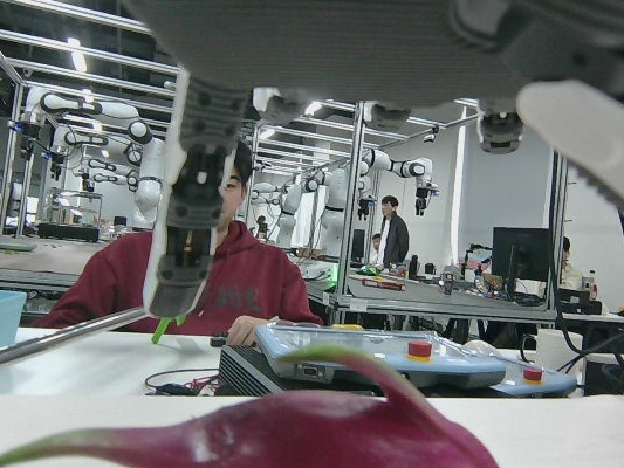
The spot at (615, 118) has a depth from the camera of 0.08 m.
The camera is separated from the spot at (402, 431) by 0.13 m.
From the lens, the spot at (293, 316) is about 1.39 m away.
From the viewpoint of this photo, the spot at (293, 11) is 0.08 m away.
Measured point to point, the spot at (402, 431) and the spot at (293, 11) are 0.10 m apart.
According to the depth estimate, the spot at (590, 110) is 0.08 m from the camera.
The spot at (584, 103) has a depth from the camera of 0.08 m.
